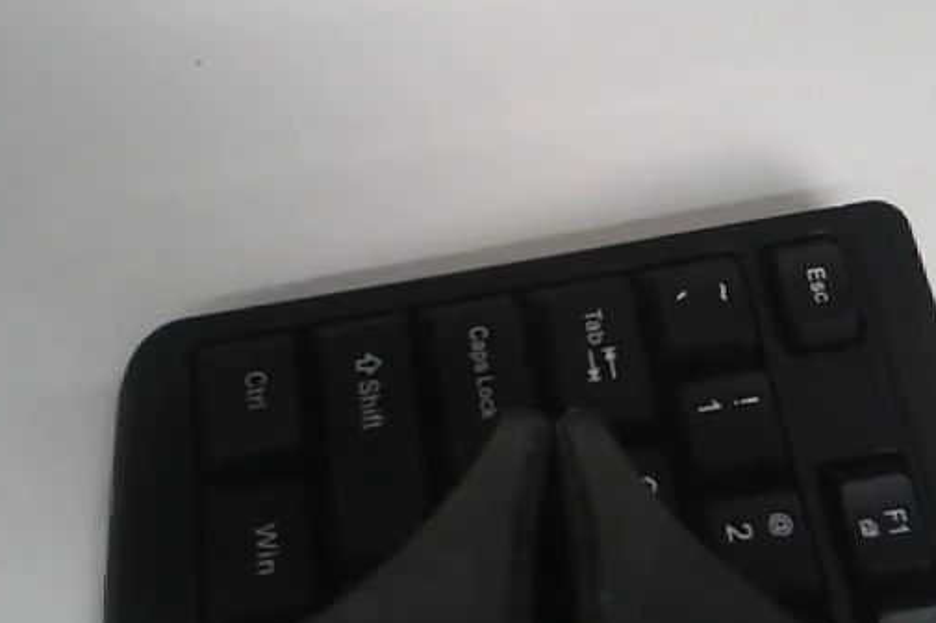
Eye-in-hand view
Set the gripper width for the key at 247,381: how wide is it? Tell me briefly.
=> It measures about 1.6cm.
